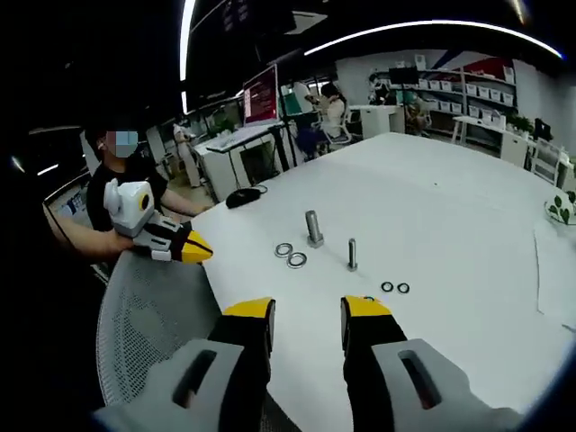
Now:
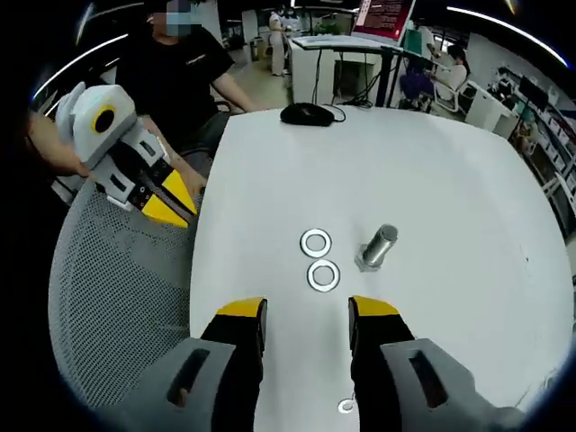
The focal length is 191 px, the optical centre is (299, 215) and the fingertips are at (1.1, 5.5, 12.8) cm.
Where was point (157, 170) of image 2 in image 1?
[181, 233]
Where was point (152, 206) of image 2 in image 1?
[188, 248]
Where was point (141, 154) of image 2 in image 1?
[166, 227]
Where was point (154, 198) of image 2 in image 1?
[187, 244]
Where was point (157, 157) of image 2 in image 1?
[177, 227]
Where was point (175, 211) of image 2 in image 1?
[202, 250]
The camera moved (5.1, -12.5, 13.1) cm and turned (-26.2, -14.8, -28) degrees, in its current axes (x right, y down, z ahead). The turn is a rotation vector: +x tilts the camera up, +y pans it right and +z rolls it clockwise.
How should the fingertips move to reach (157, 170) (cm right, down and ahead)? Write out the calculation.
Same point in image 1: (181, 233)
Lens distortion: too large to triangulate
Estimated depth ~ 14.2 cm
Right of the camera ~ -13.7 cm
Down from the camera ~ -4.3 cm
From the fingertips = (right, down, depth) - fingertips = (-13.7, -4.3, 14.2) - (1.1, 5.5, 12.8) = (-14.8, -9.8, 1.4) cm
If I closed now, would that point be between the fingertips? no
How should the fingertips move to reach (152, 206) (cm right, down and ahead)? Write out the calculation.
Same point in image 1: (188, 248)
Lens distortion: too large to triangulate
Estimated depth ~ 13.4 cm
Right of the camera ~ -13.3 cm
Down from the camera ~ -0.8 cm
From the fingertips = (right, down, depth) - fingertips = (-13.3, -0.8, 13.4) - (1.1, 5.5, 12.8) = (-14.4, -6.3, 0.6) cm
If I closed now, would that point be between the fingertips? no
